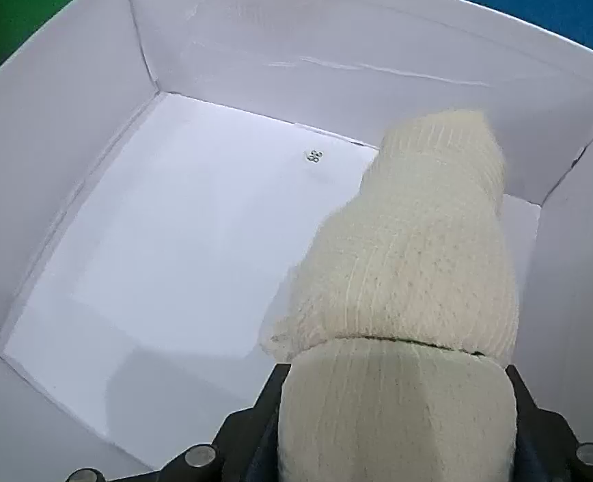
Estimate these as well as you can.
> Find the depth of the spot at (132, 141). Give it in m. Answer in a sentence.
The distance from the camera to the spot at (132, 141) is 0.277 m.
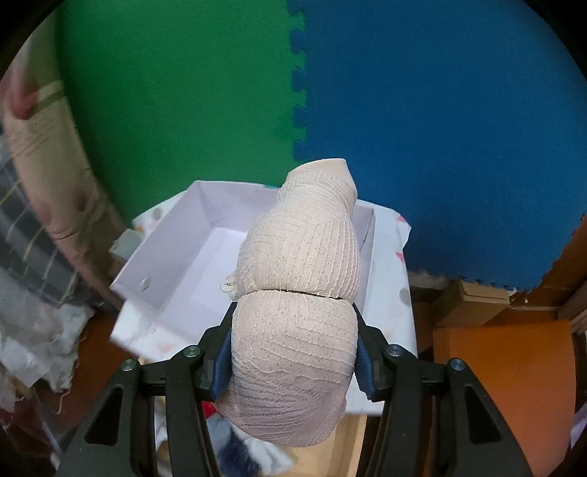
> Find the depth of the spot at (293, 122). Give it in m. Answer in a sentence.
The distance from the camera to the spot at (293, 122) is 0.375 m.
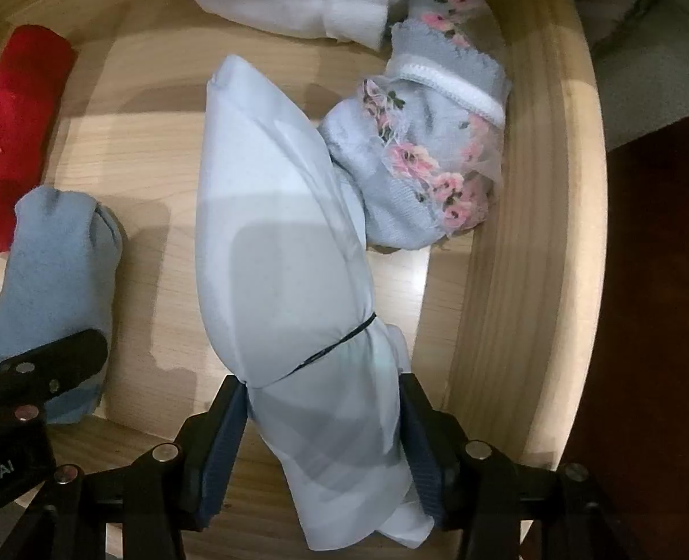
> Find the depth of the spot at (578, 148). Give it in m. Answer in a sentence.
The distance from the camera to the spot at (578, 148) is 0.078 m.
